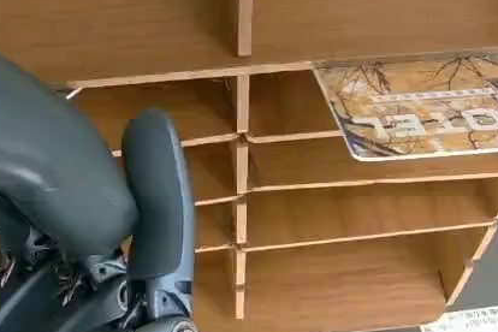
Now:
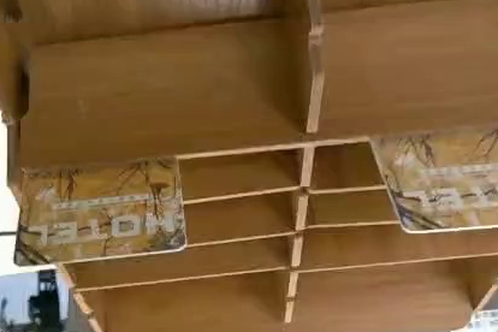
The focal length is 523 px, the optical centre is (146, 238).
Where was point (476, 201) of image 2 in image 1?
[440, 127]
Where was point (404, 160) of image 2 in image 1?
[354, 87]
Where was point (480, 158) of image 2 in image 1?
[441, 85]
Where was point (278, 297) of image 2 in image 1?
[226, 288]
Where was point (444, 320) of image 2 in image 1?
[413, 313]
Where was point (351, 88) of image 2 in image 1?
[291, 14]
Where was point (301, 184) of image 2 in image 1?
[238, 130]
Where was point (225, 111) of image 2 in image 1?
[145, 38]
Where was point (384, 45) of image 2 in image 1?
out of view
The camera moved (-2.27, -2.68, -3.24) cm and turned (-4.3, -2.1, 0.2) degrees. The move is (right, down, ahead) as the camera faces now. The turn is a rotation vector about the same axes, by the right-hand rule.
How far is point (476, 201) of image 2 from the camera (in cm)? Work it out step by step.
Match in image 1: (440, 127)
Lens distortion: small
With the camera's turn undone = (440, 127) rotated by (4.3, 2.1, -0.2) degrees = (471, 81)
Parallax in y = 81 − 201 = -120 px
Pixels from centre = 81 − 238 = -157 px
Depth = (focal length × move down − pixels from centre × move ahead) / parallax = (523 × (-2.68) − (-157) × (-3.24)) / (-120) = (-1401.64 − 508.68) / (-120) = -1910.32 / (-120) = 15.9 cm
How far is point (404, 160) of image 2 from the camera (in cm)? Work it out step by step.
Match in image 1: (354, 87)
Lens distortion: small
With the camera's turn undone = (354, 87) rotated by (4.3, 2.1, -0.2) degrees = (382, 40)
Parallax in y = 40 − 160 = -120 px
Pixels from centre = 40 − 238 = -198 px
Depth = (focal length × move down − pixels from centre × move ahead) / parallax = (523 × (-2.68) − (-198) × (-3.24)) / (-120) = (-1401.64 − 641.52) / (-120) = -2043.16 / (-120) = 17.0 cm
